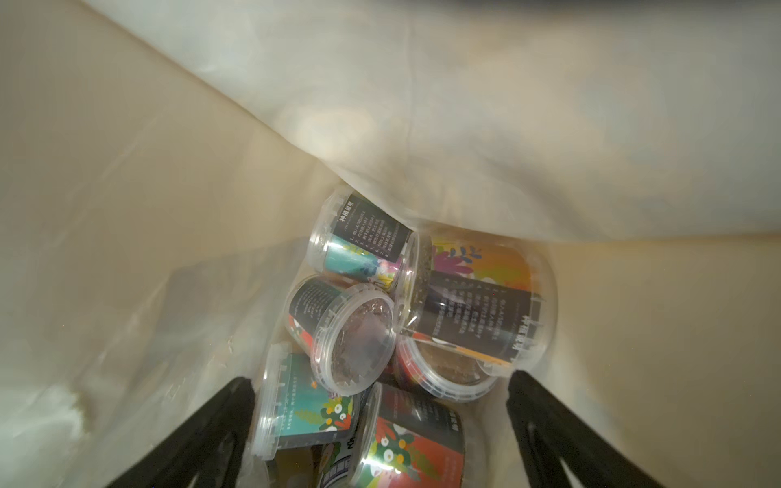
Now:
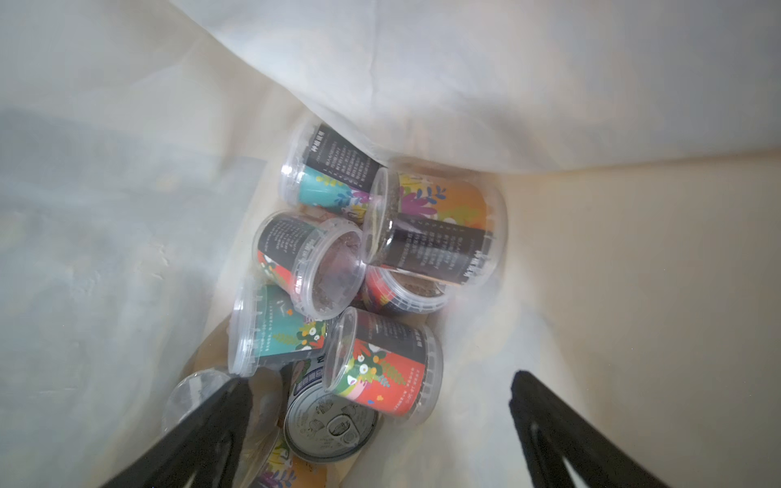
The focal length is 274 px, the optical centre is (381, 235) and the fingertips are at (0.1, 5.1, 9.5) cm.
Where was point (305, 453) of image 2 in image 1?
out of view
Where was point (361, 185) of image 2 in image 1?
[387, 255]
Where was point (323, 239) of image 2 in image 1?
[345, 305]
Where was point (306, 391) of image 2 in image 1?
[335, 484]
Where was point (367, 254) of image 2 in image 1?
[398, 323]
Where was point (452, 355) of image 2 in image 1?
[497, 448]
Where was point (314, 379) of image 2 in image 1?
[343, 470]
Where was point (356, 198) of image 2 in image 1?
[382, 267]
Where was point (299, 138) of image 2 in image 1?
[329, 208]
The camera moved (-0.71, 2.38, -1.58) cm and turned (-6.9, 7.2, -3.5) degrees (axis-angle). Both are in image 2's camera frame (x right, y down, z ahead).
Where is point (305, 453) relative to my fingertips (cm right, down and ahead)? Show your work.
Same point in image 1: out of view, so can't triangulate
Depth ~ 23.2 cm
Right of the camera ~ -6.4 cm
Down from the camera ~ 17.2 cm
From the fingertips = (right, down, depth) - fingertips = (-6.4, 17.2, 23.2) - (0.1, 5.1, 9.5) = (-6.5, 12.1, 13.7) cm
Between the fingers? no
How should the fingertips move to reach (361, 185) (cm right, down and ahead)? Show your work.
Same point in image 1: (387, 255)
Lens distortion: small, but non-square pixels can throw off triangulation
Depth ~ 21.5 cm
Right of the camera ~ -1.6 cm
Down from the camera ~ -3.7 cm
From the fingertips = (right, down, depth) - fingertips = (-1.6, -3.7, 21.5) - (0.1, 5.1, 9.5) = (-1.7, -8.8, 12.0) cm
Between the fingers? no
